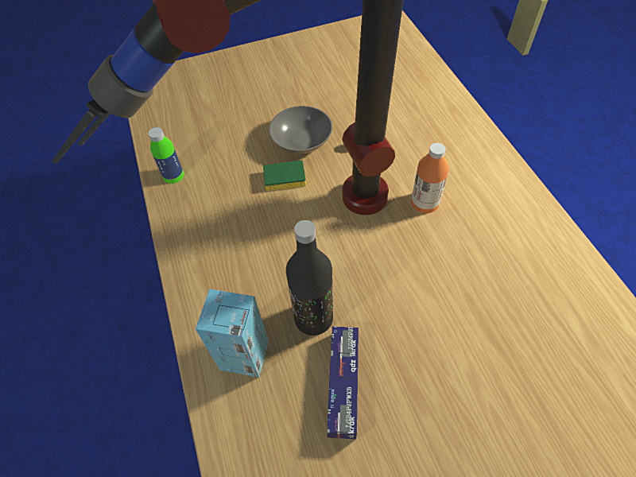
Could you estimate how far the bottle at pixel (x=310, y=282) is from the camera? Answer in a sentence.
The bottle at pixel (x=310, y=282) is at a depth of 0.775 metres.
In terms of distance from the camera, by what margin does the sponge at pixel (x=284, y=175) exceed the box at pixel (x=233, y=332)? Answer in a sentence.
Seen from the camera, the sponge at pixel (x=284, y=175) lies further off than the box at pixel (x=233, y=332) by about 0.387 metres.
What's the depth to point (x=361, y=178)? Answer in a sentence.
Point (x=361, y=178) has a depth from the camera of 1.020 metres.
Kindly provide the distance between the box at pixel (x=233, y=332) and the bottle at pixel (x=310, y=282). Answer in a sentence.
The direct distance between the box at pixel (x=233, y=332) and the bottle at pixel (x=310, y=282) works out to 0.140 metres.
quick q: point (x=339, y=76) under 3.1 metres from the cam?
yes
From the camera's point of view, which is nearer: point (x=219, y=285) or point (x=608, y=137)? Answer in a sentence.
From the camera's viewpoint, the closer of point (x=219, y=285) and point (x=608, y=137) is point (x=219, y=285).
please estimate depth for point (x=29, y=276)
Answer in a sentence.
In this image, the depth of point (x=29, y=276) is roughly 2.088 metres.
